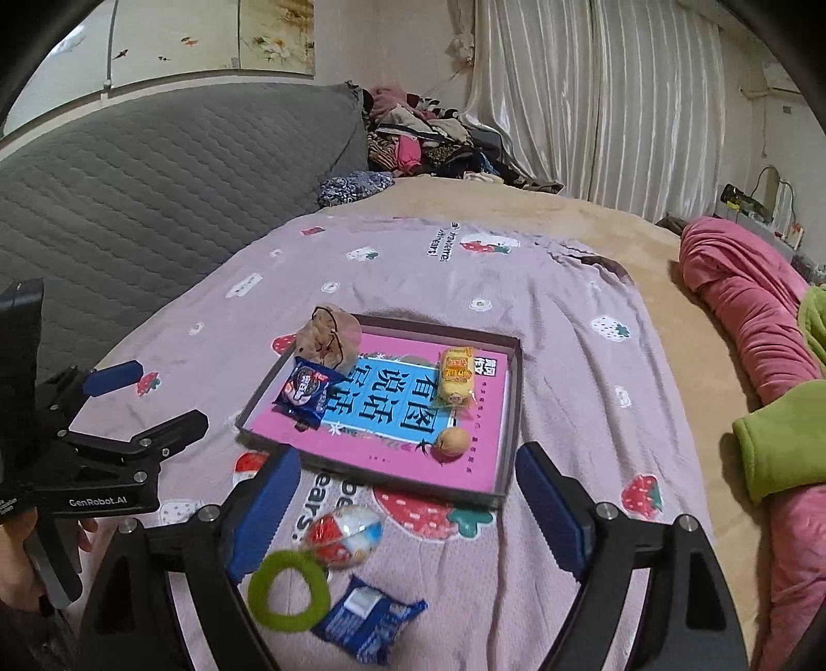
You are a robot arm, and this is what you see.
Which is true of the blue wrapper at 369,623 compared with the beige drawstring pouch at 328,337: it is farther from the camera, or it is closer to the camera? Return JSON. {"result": "closer"}
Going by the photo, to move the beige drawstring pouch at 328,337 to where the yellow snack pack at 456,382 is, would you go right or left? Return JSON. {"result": "right"}
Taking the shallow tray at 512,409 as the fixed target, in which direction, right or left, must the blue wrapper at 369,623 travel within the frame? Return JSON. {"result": "right"}
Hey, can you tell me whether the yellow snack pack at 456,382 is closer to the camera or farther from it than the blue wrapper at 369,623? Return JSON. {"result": "farther"}
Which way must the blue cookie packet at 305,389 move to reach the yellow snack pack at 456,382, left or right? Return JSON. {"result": "right"}
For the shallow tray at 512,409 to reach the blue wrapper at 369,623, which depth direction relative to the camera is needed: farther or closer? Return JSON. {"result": "closer"}
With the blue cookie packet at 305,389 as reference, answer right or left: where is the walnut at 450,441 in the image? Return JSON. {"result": "right"}
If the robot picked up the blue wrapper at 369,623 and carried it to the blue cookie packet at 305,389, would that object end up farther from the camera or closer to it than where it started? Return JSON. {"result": "farther"}
